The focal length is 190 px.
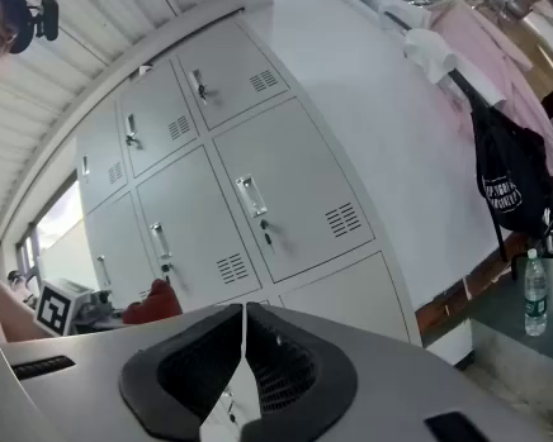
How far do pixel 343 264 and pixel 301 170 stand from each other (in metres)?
0.234

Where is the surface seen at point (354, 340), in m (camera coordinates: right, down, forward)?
(0.035, 0.051, 0.076)

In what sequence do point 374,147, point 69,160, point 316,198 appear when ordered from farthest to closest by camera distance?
point 69,160
point 374,147
point 316,198

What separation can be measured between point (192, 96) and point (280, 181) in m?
0.392

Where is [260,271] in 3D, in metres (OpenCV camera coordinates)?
(-0.035, 0.120, 0.445)

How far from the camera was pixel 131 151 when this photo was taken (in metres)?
0.493

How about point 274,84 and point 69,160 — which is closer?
point 274,84

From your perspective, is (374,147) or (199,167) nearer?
(199,167)

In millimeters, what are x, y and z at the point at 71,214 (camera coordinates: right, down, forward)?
(-1856, -40, 1147)

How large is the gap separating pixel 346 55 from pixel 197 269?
120.6 cm

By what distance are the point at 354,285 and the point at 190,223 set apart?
0.425 metres

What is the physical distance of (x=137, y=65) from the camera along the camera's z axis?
0.856 m

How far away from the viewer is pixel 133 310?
182 mm

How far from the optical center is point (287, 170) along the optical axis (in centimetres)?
45.1

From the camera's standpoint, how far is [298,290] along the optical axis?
1.425ft

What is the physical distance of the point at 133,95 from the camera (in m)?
0.509

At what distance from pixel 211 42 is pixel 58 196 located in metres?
2.164

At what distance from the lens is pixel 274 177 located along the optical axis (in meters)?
0.452

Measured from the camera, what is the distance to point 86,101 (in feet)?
2.922

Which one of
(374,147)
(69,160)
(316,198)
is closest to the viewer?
(316,198)

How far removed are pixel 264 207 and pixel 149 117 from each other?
1.641 ft

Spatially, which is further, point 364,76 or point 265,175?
point 364,76

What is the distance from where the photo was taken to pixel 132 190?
1.591ft
